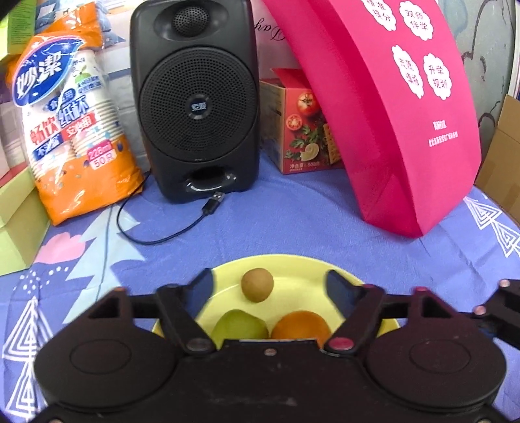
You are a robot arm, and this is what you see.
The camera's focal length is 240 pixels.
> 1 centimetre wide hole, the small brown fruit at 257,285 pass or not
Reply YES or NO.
NO
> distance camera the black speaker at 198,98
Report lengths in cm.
20.1
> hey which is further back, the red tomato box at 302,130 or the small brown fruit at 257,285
red tomato box
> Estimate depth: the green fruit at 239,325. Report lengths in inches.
5.3
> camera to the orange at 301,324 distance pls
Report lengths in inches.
5.3
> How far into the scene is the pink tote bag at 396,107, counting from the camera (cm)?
18.7
